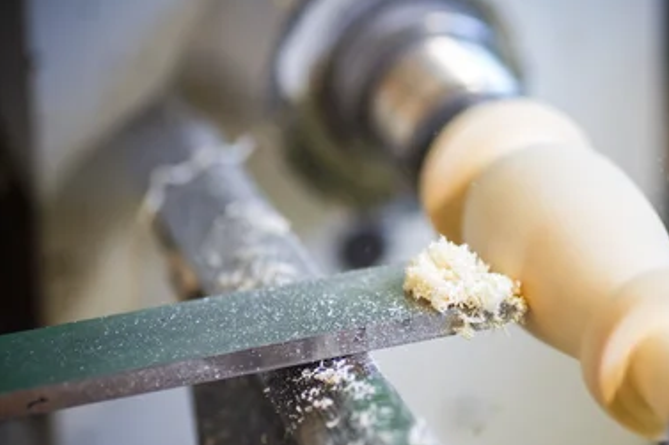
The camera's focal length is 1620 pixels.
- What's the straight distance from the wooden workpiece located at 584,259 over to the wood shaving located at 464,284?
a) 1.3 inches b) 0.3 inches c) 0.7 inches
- a) 1.3 inches
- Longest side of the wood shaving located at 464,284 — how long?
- 1.2 inches.
